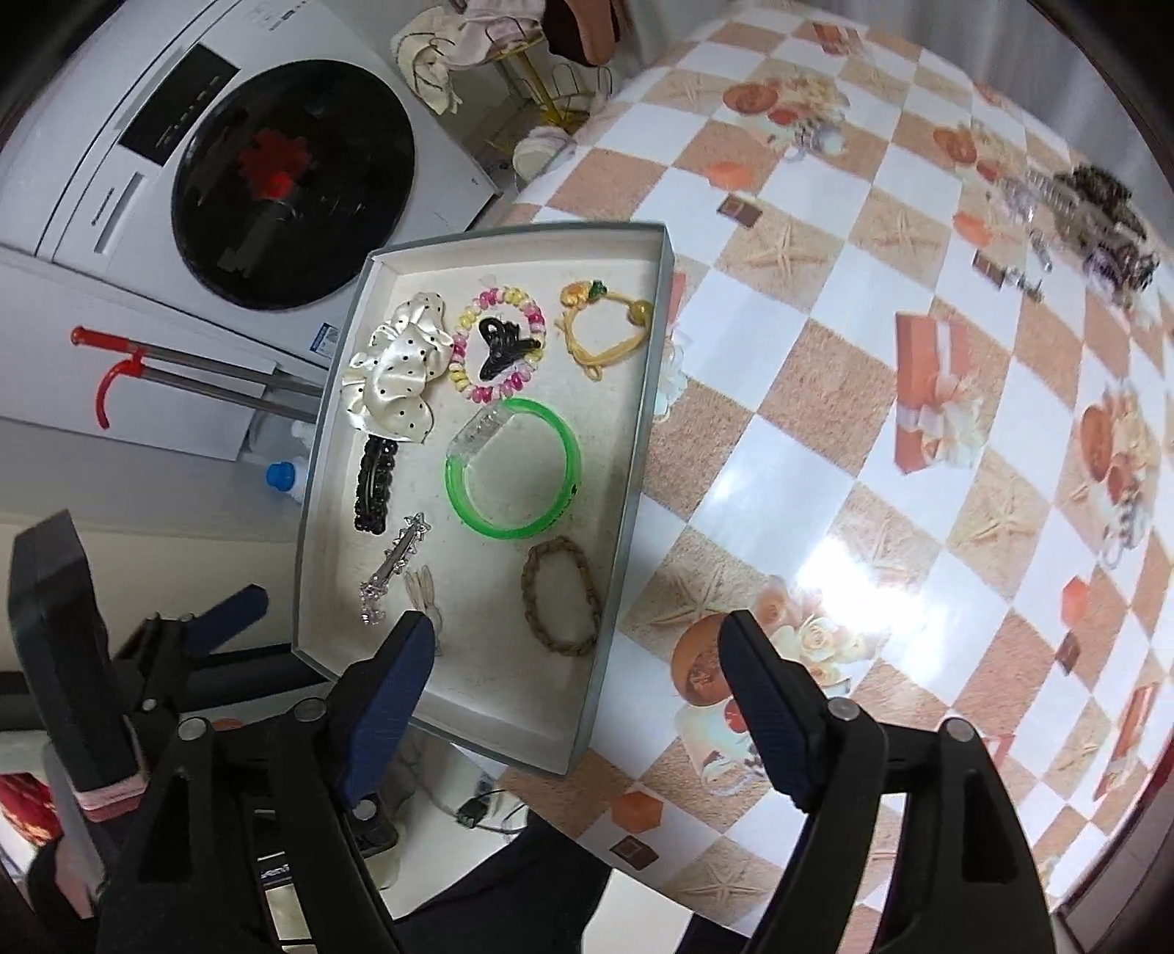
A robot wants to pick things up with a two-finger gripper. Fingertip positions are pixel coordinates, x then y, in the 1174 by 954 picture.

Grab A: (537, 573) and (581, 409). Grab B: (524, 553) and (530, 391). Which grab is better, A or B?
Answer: B

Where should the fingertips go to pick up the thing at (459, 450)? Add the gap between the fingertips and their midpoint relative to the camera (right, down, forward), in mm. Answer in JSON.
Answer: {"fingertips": [[491, 549], [540, 391]], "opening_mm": 90, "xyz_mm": [-32, -16, 242]}

